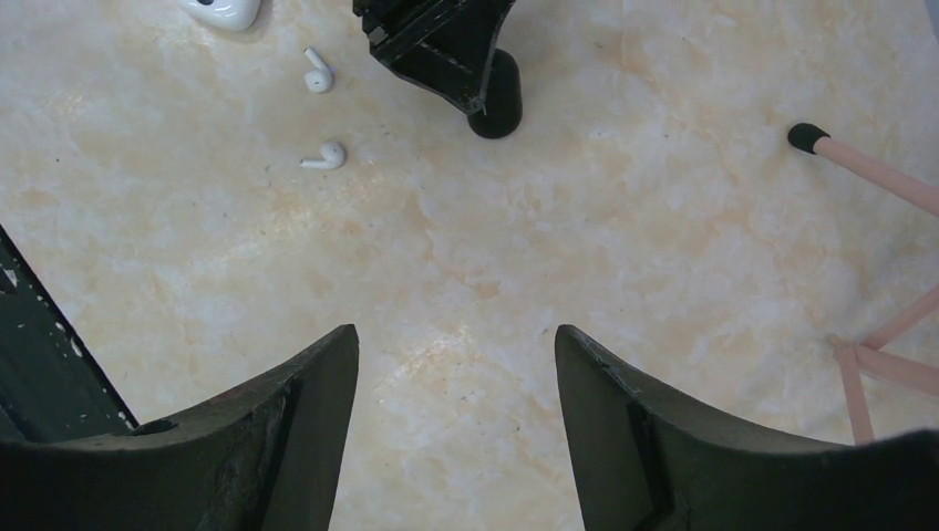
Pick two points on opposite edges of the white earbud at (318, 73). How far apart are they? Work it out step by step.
Real span ≈ 2.6 cm
Edges: (318, 56), (318, 92)
Apparent span = 92 - 56 = 36 px
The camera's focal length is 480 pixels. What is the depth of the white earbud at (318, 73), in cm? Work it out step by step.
Depth = focal length · real span / apparent span = 480 · 2.6 / 36 = 34.7 cm
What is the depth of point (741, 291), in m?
0.398
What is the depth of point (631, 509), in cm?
8.2
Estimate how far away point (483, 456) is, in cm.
38.8
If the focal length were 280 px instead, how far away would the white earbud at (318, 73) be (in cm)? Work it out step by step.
Depth = focal length · real span / apparent span = 280 · 2.6 / 36 = 20.2 cm
